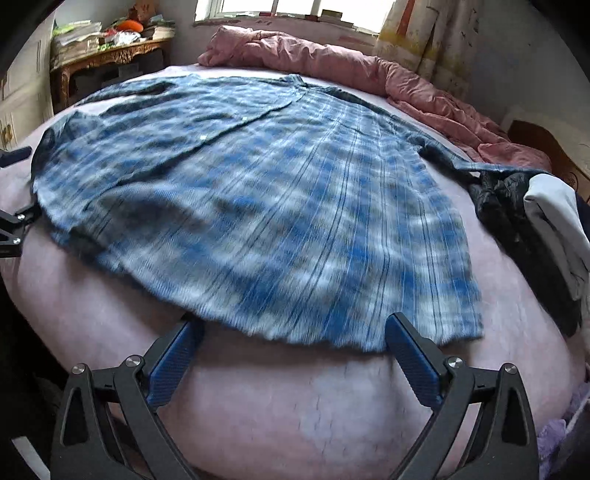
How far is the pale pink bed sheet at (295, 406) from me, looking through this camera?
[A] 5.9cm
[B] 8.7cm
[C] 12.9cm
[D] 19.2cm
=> B
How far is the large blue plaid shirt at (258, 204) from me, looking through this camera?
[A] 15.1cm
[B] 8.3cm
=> A
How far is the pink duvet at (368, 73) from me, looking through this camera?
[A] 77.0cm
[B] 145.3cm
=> A
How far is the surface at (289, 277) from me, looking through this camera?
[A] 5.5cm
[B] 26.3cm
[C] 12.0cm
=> C
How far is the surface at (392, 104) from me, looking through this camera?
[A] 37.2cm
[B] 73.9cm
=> B
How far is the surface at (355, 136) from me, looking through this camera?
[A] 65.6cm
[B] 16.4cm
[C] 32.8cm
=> C
